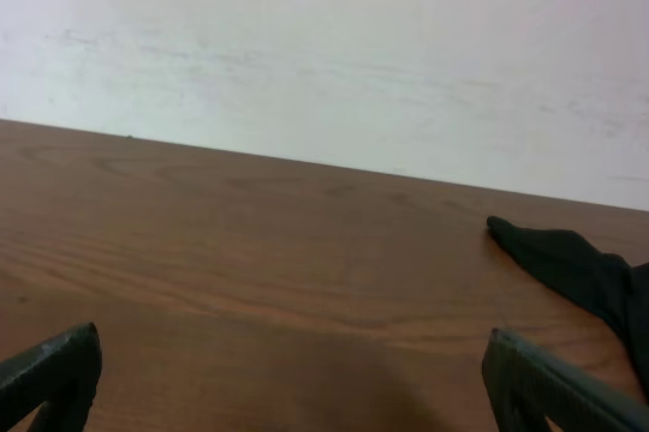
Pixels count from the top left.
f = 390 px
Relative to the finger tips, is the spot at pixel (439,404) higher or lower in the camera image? Lower
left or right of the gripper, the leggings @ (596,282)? Right
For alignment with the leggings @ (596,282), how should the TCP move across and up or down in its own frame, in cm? Right by 30.3 cm, down by 15.2 cm
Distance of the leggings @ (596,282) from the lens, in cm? 38.6 cm
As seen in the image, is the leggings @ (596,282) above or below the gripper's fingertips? Above
